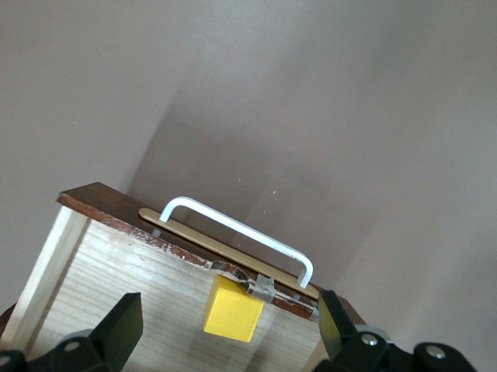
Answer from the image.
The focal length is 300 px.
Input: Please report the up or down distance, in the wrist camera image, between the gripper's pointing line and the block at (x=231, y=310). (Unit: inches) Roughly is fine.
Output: A correction of 3 inches down.
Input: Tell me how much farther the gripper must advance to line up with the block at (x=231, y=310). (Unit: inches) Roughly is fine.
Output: Something like 5 inches.
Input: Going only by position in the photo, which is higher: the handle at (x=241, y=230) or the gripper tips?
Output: The handle at (x=241, y=230) is higher in the photo.
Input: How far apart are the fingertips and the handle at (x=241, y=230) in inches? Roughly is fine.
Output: I estimate 5 inches.
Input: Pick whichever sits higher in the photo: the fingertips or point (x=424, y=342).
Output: In the photo, the fingertips appear higher than point (x=424, y=342).
